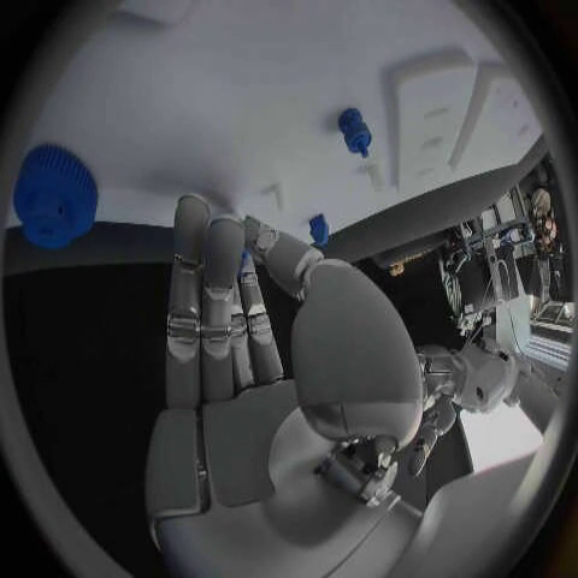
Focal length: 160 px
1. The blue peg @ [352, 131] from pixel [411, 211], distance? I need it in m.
Estimated: 0.233 m.
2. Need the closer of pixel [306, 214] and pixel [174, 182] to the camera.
It looks like pixel [174, 182] is nearer.
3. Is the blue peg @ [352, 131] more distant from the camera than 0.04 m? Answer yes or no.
yes
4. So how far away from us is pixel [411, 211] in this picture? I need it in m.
0.207 m or so.
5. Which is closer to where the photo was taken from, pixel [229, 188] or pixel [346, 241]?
It looks like pixel [229, 188] is nearer.
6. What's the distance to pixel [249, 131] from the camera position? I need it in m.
Roughly 0.063 m.
